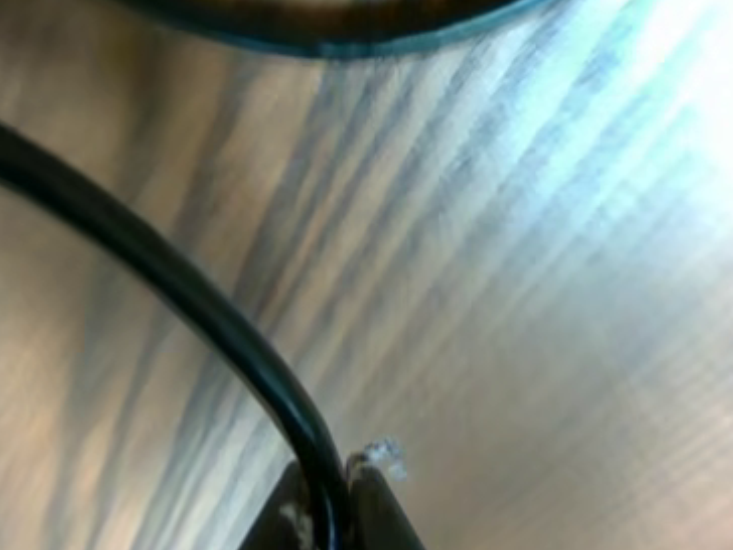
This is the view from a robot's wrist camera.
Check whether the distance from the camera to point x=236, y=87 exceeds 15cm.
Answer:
no
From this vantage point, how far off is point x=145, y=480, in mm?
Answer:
139mm
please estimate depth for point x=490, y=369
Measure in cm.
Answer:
12.4cm
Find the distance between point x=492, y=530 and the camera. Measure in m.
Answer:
0.162m
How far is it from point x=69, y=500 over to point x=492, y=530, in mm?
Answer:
99mm
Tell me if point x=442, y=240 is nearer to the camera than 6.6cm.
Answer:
no
